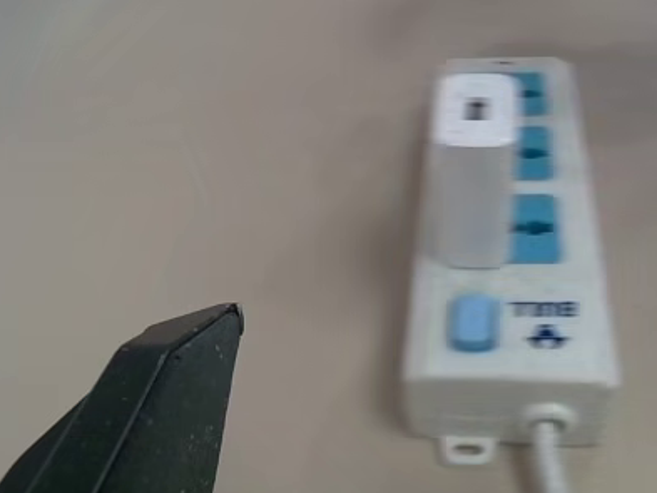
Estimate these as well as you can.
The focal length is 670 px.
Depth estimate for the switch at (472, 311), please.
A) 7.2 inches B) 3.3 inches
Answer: A
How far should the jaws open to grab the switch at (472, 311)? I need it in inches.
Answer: 0.5 inches.
